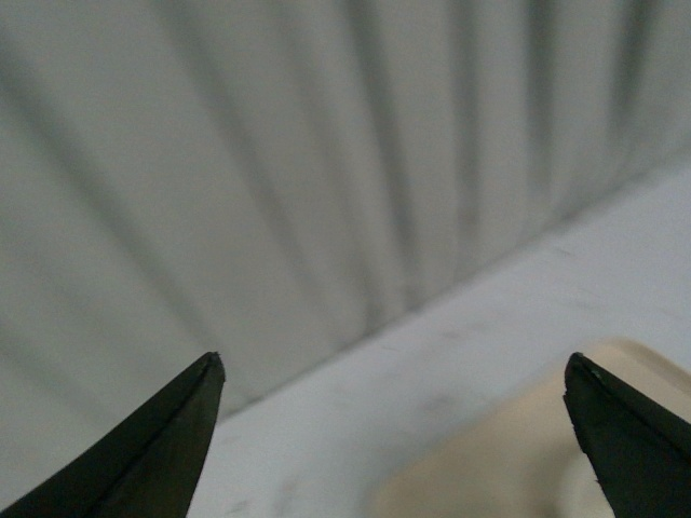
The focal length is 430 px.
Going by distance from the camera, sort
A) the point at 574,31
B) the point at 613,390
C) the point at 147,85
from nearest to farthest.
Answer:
the point at 613,390 < the point at 147,85 < the point at 574,31

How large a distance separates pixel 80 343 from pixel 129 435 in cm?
33.9

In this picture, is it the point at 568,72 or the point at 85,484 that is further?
the point at 568,72

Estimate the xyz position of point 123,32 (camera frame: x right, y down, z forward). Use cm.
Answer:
(-13.5, -14.1, 25.9)

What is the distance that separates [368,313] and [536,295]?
197mm

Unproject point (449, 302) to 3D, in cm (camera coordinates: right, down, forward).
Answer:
(12.9, 4.6, 53.4)

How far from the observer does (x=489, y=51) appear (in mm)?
378

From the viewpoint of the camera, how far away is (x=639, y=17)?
43.4cm

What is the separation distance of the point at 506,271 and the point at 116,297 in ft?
1.447

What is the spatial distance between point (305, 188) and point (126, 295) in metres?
0.173

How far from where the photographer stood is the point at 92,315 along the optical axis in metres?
0.346

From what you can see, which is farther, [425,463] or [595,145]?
[595,145]

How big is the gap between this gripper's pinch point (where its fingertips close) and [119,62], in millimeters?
267

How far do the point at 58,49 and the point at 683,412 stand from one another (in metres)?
0.517

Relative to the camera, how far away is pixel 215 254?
36.7 centimetres

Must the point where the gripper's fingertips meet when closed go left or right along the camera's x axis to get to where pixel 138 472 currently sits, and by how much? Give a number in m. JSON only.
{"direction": "left", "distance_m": 0.041}

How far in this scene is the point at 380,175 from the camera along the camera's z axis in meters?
0.404

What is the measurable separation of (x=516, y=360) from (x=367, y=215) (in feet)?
0.701

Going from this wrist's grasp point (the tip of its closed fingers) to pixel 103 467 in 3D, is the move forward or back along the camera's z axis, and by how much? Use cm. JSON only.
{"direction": "back", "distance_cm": 3.7}

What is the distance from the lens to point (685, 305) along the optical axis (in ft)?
1.420

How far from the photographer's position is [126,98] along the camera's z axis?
27.9 cm

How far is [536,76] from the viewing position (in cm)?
41.5

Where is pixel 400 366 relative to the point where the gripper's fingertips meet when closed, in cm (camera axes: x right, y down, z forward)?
(5.2, 9.1, 37.5)

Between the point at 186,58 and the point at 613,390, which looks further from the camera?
the point at 186,58

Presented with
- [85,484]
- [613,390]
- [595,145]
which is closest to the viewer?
[85,484]

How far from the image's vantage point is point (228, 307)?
15.83 inches

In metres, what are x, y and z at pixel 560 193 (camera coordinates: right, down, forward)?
(0.272, -0.090, 0.539)
